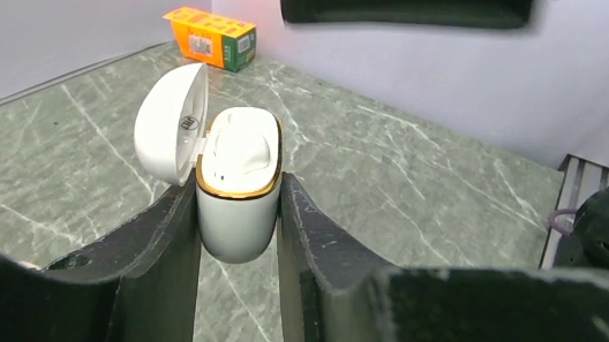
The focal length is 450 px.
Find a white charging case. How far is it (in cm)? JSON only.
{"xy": [235, 159], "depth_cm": 11.7}
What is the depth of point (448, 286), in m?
0.03
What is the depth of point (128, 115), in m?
0.68
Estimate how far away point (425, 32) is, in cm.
72.1
